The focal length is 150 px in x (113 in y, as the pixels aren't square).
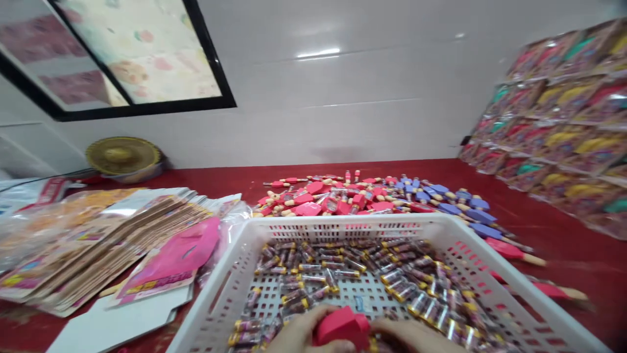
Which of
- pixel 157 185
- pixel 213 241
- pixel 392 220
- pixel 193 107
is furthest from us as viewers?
pixel 157 185

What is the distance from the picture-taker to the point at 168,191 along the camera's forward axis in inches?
30.87

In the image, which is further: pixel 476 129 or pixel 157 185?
pixel 157 185

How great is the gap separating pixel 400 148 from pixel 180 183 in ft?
6.033

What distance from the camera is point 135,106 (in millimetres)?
1021

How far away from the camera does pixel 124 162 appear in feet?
4.005

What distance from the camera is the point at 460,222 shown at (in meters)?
0.401

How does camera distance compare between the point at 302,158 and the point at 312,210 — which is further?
the point at 302,158

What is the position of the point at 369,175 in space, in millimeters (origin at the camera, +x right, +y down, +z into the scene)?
(380, -9, 970)

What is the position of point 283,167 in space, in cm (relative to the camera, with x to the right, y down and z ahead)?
(-20.8, -10.1, 125.6)

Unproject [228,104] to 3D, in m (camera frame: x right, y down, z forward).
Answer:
(-0.490, -0.583, 0.943)

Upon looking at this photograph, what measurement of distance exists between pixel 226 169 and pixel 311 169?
2.545ft

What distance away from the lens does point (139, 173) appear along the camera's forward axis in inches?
43.79

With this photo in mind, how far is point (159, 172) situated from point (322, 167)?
1419 millimetres

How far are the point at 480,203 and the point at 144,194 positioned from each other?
1.584m

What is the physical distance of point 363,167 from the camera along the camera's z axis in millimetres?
1064

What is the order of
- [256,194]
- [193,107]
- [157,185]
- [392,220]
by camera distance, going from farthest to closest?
[157,185]
[193,107]
[256,194]
[392,220]

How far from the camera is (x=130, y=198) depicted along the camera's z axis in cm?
75.7

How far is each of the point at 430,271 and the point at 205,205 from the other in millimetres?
992

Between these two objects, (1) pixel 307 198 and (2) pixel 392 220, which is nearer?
(2) pixel 392 220

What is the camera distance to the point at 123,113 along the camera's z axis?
1.094 m

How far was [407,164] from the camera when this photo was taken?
105.2 cm

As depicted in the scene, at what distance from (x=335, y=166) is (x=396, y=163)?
0.421 meters
